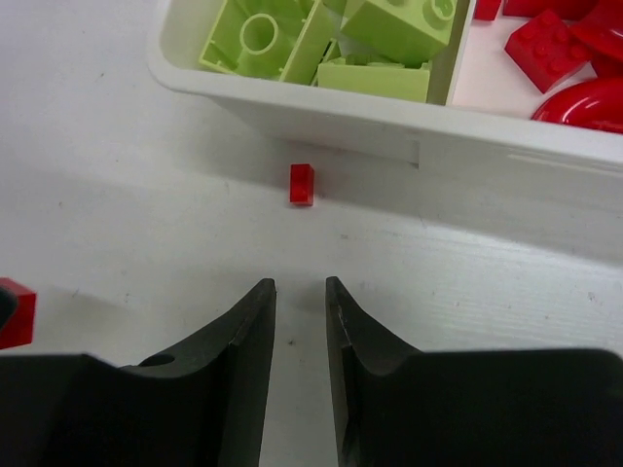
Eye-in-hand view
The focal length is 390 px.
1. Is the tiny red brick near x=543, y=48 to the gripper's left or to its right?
right
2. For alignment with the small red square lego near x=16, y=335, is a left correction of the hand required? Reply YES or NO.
YES
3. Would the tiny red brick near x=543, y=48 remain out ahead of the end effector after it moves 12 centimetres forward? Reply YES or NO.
NO
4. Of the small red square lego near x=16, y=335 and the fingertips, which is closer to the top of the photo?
the fingertips
